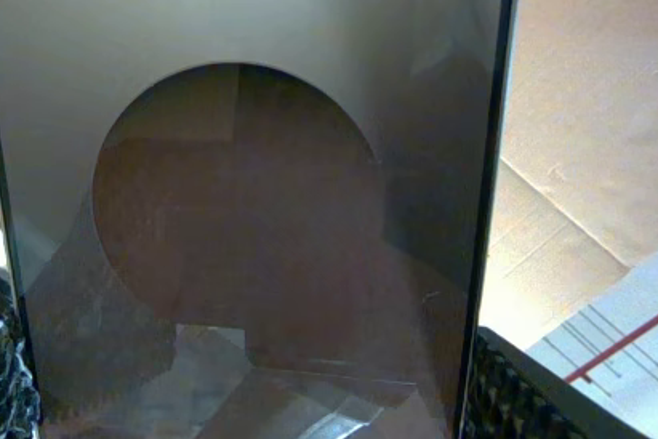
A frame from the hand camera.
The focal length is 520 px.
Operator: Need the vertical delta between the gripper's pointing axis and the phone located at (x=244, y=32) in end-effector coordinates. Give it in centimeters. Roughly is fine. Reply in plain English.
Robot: 6 cm up in the wrist view.
